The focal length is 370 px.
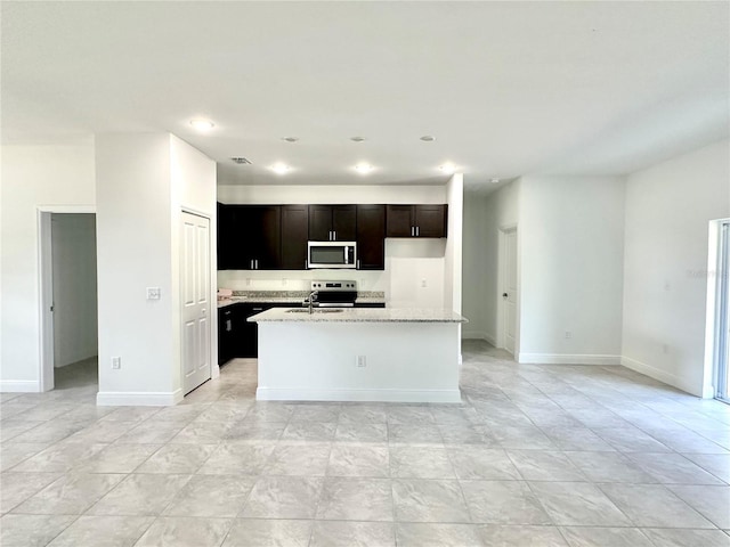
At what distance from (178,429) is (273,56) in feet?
9.94

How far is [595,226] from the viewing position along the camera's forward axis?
5305 mm

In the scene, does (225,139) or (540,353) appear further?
(540,353)

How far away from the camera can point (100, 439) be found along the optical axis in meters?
3.00

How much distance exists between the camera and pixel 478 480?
95.8 inches

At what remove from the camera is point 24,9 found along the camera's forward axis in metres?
1.84

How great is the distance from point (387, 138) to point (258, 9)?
6.56ft

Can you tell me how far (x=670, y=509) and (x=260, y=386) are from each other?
3.40m

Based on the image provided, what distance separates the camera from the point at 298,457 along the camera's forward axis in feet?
8.89

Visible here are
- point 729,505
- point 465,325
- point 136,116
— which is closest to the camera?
point 729,505

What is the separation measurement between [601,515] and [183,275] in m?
3.99

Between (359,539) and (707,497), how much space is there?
2.17 meters

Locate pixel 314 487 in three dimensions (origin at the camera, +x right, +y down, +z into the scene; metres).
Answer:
(-0.32, 1.37, 2.35)

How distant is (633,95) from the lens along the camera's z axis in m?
2.69

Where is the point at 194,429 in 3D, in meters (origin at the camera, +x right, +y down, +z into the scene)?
(-1.48, 1.35, 3.19)

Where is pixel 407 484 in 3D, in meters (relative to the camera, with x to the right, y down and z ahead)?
(0.28, 1.37, 2.37)

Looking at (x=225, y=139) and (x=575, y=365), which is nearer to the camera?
(x=225, y=139)

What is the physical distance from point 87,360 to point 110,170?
131 inches

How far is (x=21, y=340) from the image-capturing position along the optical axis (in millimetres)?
4129

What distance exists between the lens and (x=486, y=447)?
2.88 metres

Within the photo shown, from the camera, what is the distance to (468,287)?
7.08 m

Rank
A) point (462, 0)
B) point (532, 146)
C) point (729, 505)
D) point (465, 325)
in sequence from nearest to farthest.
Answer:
point (462, 0) → point (729, 505) → point (532, 146) → point (465, 325)
